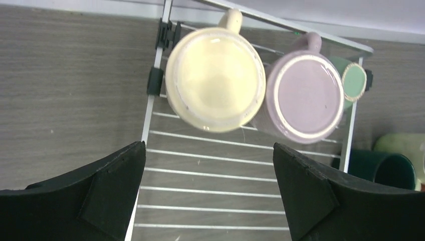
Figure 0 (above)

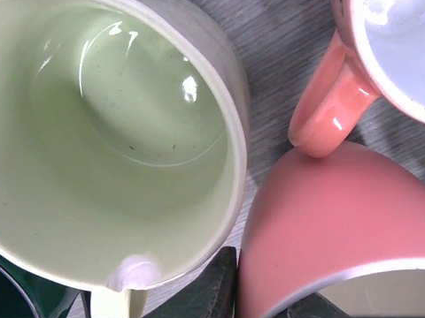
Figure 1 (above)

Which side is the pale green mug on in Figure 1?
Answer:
Left.
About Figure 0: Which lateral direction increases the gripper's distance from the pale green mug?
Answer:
Left.
